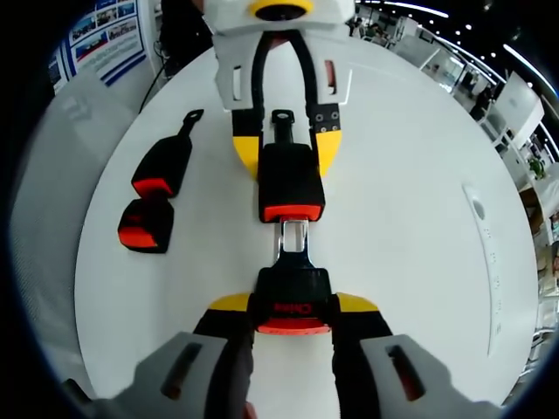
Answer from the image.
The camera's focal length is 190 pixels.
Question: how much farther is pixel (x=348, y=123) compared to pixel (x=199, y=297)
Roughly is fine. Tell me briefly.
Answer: Something like 0.10 meters.

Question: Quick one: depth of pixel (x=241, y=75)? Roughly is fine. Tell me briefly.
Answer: Roughly 0.10 meters from the viewpoint.

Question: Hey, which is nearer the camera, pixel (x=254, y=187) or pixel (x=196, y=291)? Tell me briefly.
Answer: pixel (x=196, y=291)

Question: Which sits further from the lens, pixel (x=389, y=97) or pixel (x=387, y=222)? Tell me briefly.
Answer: Pixel (x=389, y=97) is the farther one.

